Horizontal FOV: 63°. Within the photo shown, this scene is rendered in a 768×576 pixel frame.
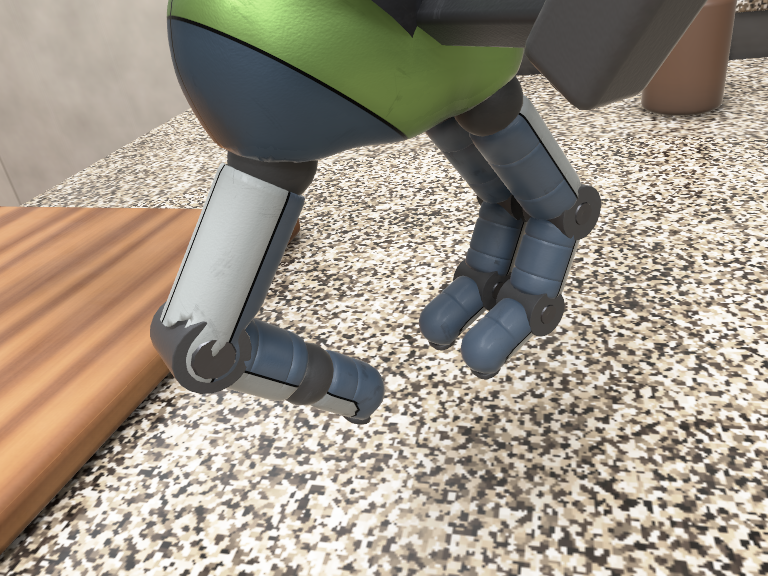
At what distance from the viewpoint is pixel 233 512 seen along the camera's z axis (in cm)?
30.8

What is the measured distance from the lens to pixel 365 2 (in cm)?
12.6

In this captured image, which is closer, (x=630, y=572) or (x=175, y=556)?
(x=630, y=572)

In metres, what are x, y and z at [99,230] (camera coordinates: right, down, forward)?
(-0.265, -0.053, 0.585)

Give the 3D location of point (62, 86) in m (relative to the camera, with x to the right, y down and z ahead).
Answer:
(-1.060, -0.664, 2.073)

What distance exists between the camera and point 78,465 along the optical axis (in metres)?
0.340

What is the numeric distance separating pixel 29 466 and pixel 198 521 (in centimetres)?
9.3

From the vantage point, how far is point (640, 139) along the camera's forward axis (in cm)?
68.6

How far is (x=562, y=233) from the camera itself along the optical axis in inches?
7.75

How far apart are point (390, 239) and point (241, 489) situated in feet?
0.925

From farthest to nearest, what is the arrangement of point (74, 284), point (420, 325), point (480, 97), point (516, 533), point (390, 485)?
point (74, 284) → point (390, 485) → point (516, 533) → point (420, 325) → point (480, 97)

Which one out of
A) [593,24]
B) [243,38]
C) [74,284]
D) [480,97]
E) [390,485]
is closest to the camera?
[593,24]

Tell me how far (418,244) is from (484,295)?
1.040ft

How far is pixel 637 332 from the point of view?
0.391m

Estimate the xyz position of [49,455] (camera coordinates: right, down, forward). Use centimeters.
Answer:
(-17.3, 8.7, 32.5)

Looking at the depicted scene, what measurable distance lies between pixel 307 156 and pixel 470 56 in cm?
4.4

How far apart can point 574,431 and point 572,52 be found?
26.0 centimetres

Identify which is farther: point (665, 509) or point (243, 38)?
point (665, 509)

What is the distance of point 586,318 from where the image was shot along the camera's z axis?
41.1 centimetres

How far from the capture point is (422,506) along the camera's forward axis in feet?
0.973

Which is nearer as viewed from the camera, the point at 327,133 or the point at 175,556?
the point at 327,133

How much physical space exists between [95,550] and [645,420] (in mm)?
280

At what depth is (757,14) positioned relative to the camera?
0.920 metres
